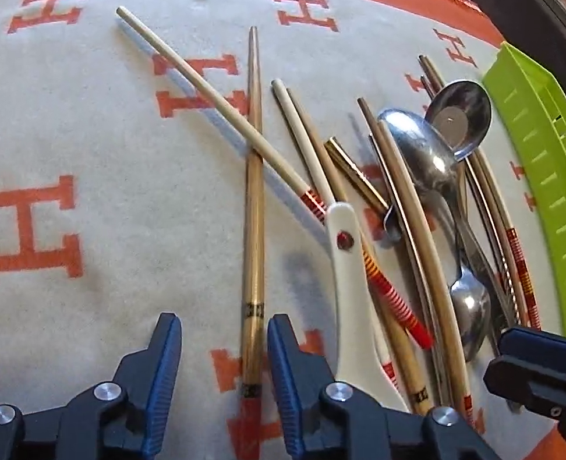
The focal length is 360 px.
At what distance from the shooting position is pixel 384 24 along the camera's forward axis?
25.7 cm

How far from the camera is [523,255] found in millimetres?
214

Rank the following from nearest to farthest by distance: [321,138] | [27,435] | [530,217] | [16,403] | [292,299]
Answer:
[27,435]
[16,403]
[292,299]
[321,138]
[530,217]

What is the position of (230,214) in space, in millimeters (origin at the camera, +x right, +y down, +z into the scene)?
(-22, -7, 149)

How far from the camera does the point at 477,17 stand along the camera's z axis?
37.8cm

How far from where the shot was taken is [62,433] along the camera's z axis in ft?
0.182

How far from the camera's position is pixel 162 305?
12.6 cm

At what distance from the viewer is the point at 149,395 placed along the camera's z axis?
0.075m

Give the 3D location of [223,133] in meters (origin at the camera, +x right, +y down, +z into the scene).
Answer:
(-0.027, -0.046, 0.162)

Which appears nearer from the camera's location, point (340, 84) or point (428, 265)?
point (428, 265)

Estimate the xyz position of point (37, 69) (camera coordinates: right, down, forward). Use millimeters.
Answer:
(-124, -85, 140)

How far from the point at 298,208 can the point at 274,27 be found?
12.9 centimetres

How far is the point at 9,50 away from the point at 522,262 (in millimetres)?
348

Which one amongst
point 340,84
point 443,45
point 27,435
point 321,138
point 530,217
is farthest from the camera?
point 443,45

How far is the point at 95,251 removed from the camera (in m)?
0.124

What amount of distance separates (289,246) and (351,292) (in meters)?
0.037

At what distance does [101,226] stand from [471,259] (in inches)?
7.46

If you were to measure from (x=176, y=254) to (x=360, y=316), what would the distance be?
75 millimetres

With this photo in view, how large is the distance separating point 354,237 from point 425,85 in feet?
0.579

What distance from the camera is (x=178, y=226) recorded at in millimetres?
139

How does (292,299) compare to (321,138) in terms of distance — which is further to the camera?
(321,138)

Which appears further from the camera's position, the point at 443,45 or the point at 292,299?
the point at 443,45

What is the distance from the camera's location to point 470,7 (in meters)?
0.383
